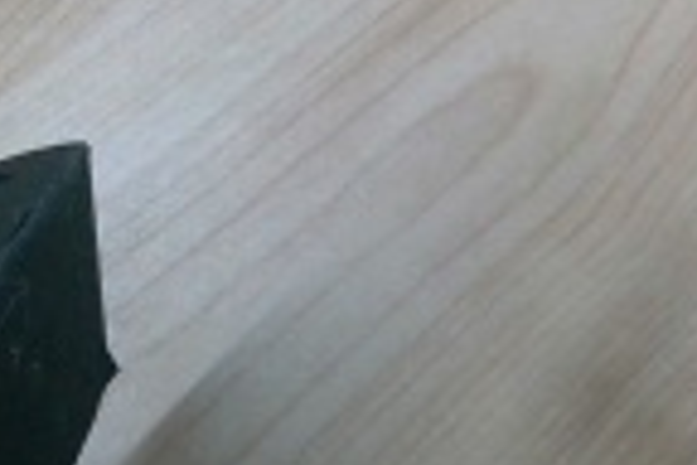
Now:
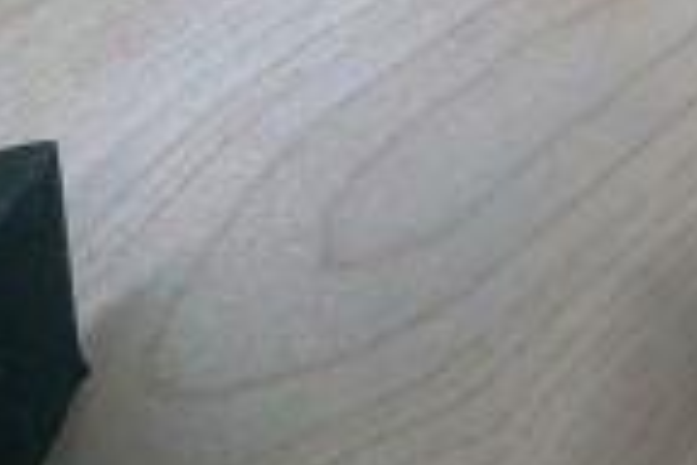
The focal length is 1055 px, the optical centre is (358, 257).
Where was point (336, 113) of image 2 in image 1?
out of view
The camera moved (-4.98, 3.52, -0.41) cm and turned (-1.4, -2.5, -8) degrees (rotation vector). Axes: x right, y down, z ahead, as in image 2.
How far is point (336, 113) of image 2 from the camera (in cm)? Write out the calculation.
In image 1: out of view, so can't triangulate
Depth by eye ≈ 11.8 cm
